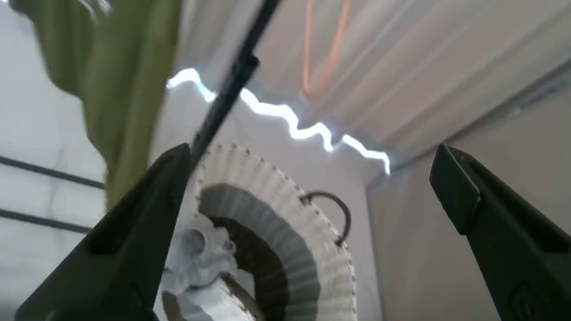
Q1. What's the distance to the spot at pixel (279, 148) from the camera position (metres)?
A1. Roughly 1.43 m.

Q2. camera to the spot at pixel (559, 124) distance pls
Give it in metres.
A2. Roughly 0.97 m.

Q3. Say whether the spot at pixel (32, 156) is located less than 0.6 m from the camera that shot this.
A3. No.

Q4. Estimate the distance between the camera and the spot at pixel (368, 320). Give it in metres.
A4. Roughly 1.25 m.

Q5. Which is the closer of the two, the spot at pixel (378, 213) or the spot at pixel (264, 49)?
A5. The spot at pixel (264, 49).

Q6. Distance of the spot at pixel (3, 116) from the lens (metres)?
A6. Roughly 0.95 m.

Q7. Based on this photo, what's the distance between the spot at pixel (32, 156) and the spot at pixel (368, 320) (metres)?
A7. Roughly 1.28 m.

